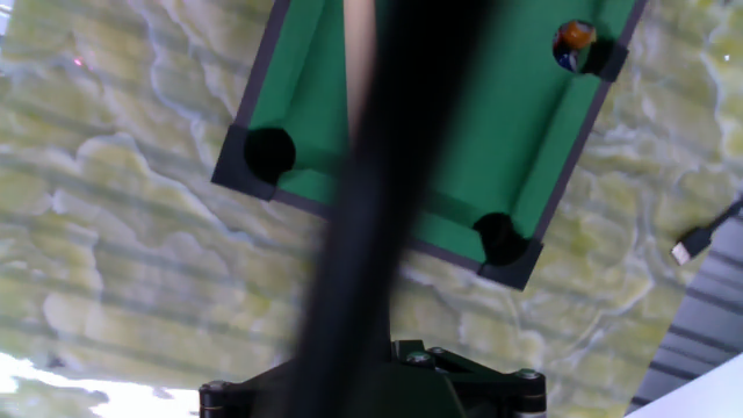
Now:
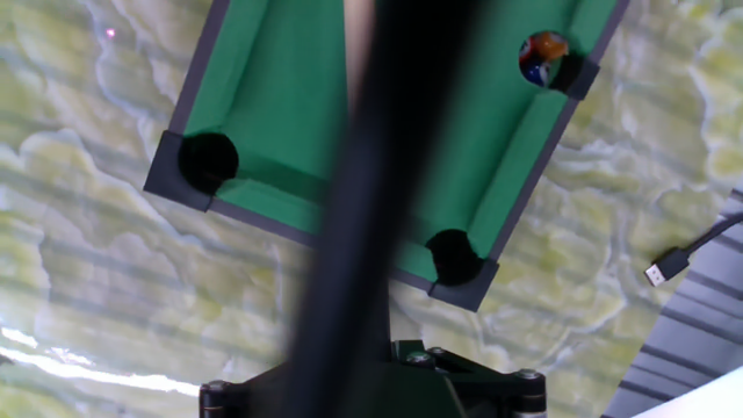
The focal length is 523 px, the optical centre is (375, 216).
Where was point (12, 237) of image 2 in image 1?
[66, 240]
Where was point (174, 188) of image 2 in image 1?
[241, 179]
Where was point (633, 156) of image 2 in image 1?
[653, 140]
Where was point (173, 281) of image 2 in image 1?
[224, 278]
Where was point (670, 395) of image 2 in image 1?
[694, 373]
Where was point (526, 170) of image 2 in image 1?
[565, 151]
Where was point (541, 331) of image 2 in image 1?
[575, 314]
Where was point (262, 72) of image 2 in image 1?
[317, 67]
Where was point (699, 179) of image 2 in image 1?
[715, 160]
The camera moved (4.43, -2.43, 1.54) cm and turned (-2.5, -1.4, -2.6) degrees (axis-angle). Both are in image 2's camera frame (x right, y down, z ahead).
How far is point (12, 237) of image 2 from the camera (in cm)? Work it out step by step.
Same point in image 1: (66, 240)
Lens distortion: small
Without the rotation = (66, 240) rotated by (2.5, 1.4, 2.6) degrees = (83, 203)
Parallax in x = 83 - 12 = 71 px
Pixels from centre = 83 - 375 = -292 px
Depth = (focal length * move right - pixels from centre * move ahead) / parallax = (523 * 4.43 - (-292) * 1.54) / 71 = (2316.89 - (-449.68)) / 71 = 2766.57 / 71 = 39.0 cm
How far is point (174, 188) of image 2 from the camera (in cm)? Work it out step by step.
Same point in image 1: (241, 179)
Lens distortion: small
Without the rotation = (241, 179) rotated by (2.5, 1.4, 2.6) degrees = (256, 151)
Parallax in x = 256 - 174 = 82 px
Pixels from centre = 256 - 375 = -119 px
Depth = (focal length * move right - pixels from centre * move ahead) / parallax = (523 * 4.43 - (-119) * 1.54) / 82 = (2316.89 - (-183.26)) / 82 = 2500.15 / 82 = 30.5 cm
